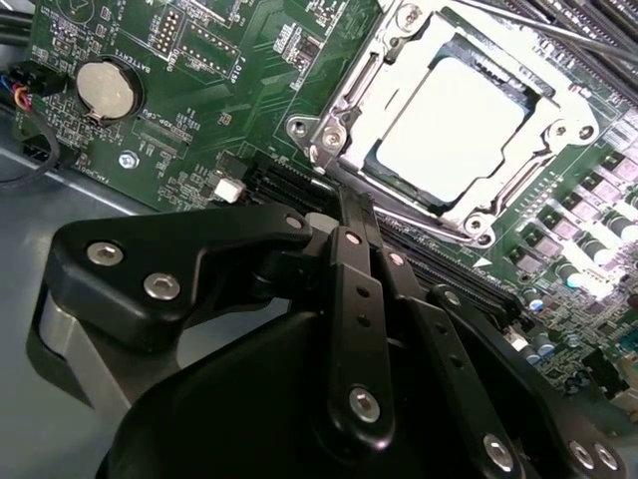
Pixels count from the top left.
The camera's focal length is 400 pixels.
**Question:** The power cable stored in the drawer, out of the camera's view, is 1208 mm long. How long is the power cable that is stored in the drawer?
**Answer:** The power cable in the drawer is 1208 mm long.

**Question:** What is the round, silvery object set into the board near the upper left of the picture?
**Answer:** It is a coin-cell battery in a round black holder.

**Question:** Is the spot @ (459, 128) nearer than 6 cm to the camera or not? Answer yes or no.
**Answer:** no

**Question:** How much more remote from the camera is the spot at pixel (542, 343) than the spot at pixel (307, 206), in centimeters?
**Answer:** 3.4 cm

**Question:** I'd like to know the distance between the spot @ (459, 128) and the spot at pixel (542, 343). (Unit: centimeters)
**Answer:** 12.5 cm

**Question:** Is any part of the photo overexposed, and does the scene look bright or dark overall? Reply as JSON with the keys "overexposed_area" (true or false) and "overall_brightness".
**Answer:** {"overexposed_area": true, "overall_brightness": "bright"}

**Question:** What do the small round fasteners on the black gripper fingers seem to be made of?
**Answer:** Silvery metal

